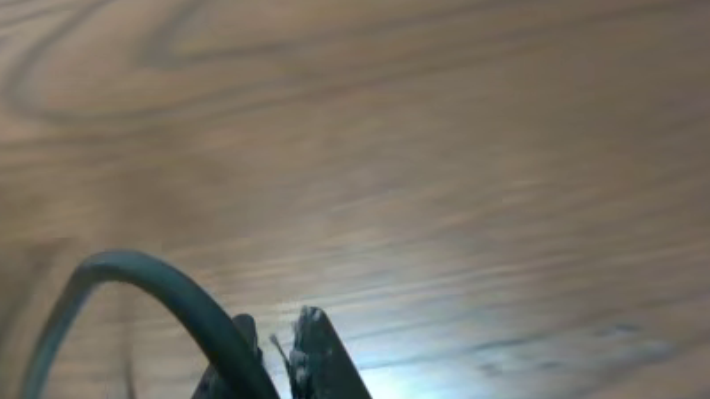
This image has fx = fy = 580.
Prompt: How far is point (581, 16) from where the picture was taken? A rough figure will do. Answer in a sentence.
Response: Point (581, 16) lies at roughly 29 cm from the camera.

Prompt: How far is point (560, 107) from where the picture was taken? A rough figure will do. Answer in a sentence.
Response: Point (560, 107) lies at roughly 29 cm from the camera.

Prompt: How far is point (700, 34) from where the picture was taken? A rough figure will do. Answer in a sentence.
Response: Point (700, 34) lies at roughly 28 cm from the camera.

